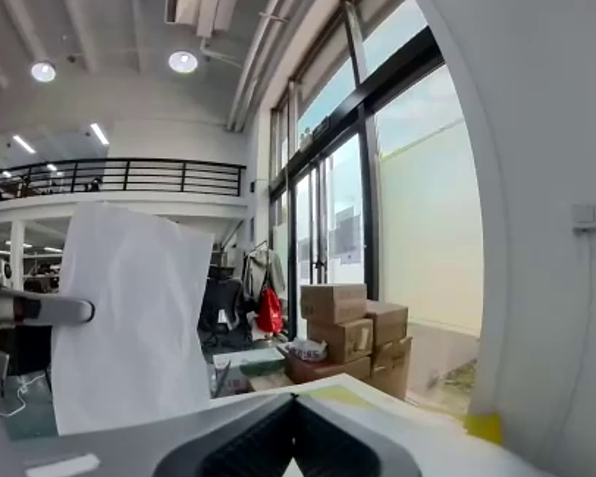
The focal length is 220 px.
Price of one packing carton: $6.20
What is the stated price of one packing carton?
The stated price of one packing carton is $6.20.
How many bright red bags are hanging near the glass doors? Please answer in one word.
One
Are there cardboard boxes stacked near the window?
Yes, there are.
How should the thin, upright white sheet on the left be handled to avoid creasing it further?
Grip it gently by the edge.
camera to the sheet at pixel (x=132, y=313) distance pls
[meters] No need to be exact. Use a full sentence.
From the viewpoint of this photo, the sheet at pixel (x=132, y=313) is 0.23 metres away.
